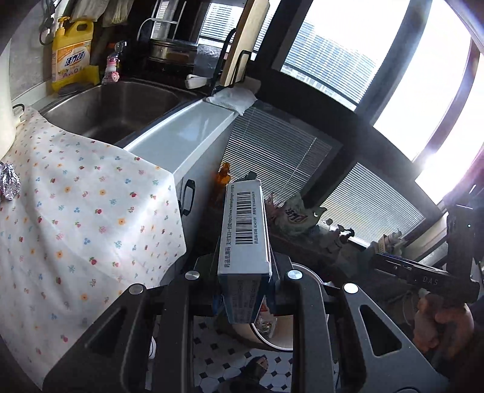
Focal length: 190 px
* **the small box at (244, 272) width (real) (millimeters):** 22
* **distance camera to the small box at (244, 272) (millimeters):** 70
